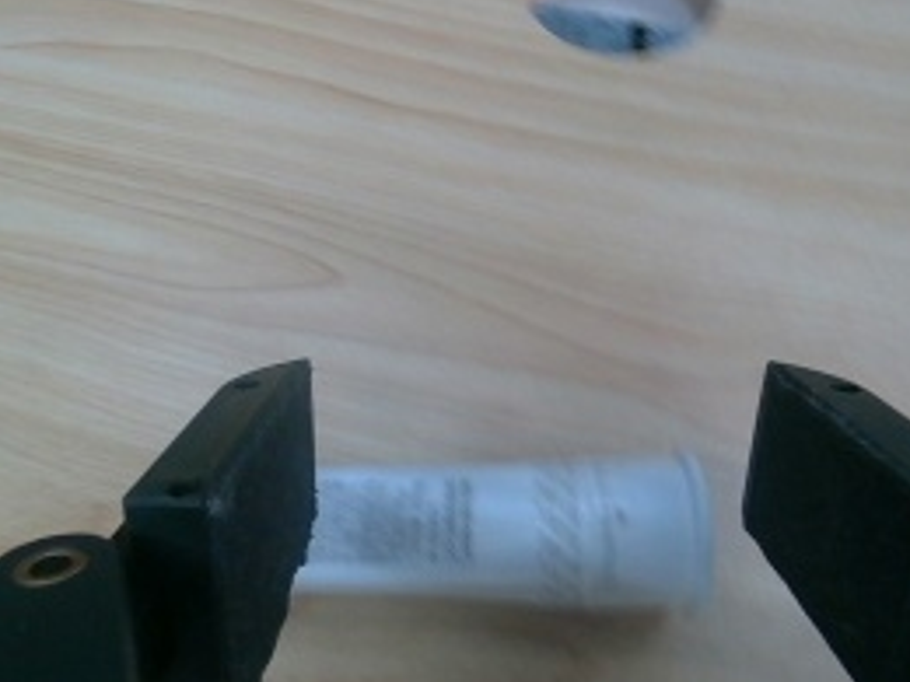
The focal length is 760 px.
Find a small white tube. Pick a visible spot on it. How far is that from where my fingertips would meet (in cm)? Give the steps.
Where the fingertips would meet: pixel (517, 428), depth ≈ 11.2 cm
Small white tube: pixel (575, 533), depth ≈ 12.7 cm
Forward = object depth − fingertip depth = 12.7 − 11.2 = 1.5 cm
Right of the fingertips ≈ 1.1 cm
Down from the fingertips ≈ 1.8 cm
Straight-line distance = √(forward² + right² + down²) = √(1.5² + 1.1² + 1.8²) = 2.6 cm
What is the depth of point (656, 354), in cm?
15.3
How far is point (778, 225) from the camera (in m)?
0.165
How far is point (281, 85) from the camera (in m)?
0.186
